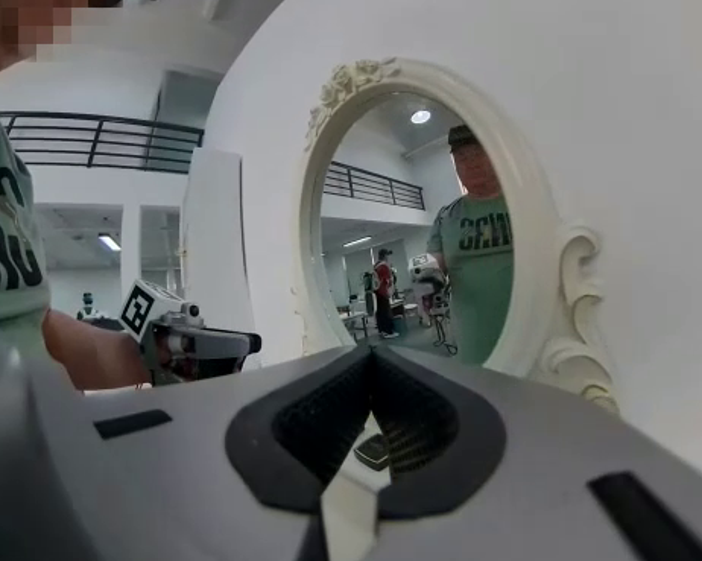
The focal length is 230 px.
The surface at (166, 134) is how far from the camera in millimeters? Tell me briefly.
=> Somewhere near 2630 mm.
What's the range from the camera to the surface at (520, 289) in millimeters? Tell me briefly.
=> 219 mm from the camera.
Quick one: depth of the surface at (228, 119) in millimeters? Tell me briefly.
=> I'd estimate 1399 mm.
